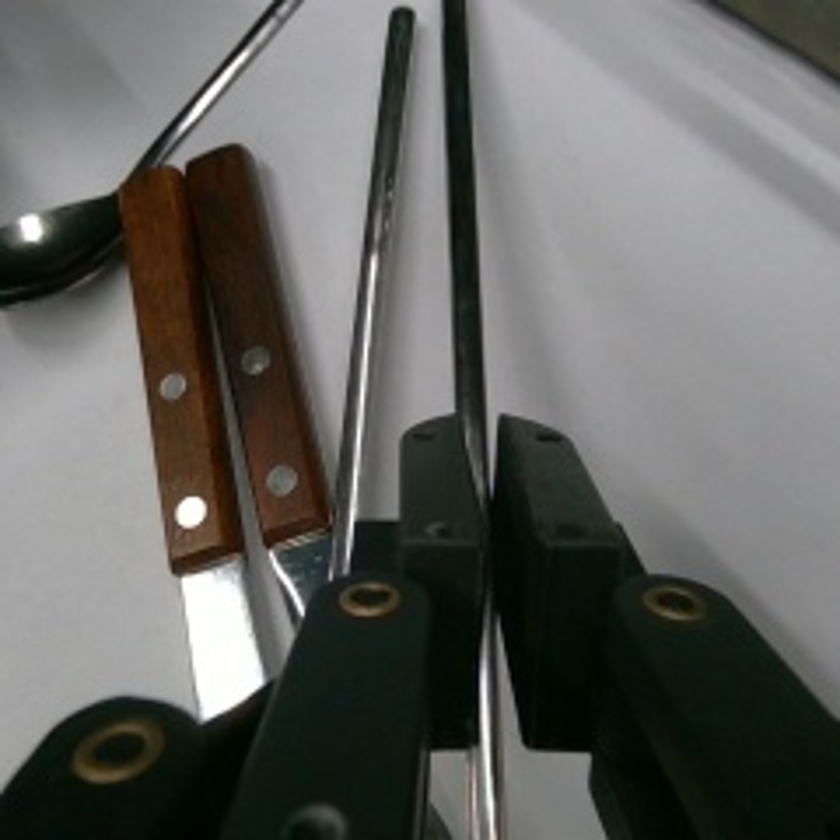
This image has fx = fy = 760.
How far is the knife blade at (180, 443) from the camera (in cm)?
15.2
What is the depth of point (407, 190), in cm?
17.6
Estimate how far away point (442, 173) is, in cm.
17.6
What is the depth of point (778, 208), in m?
0.155
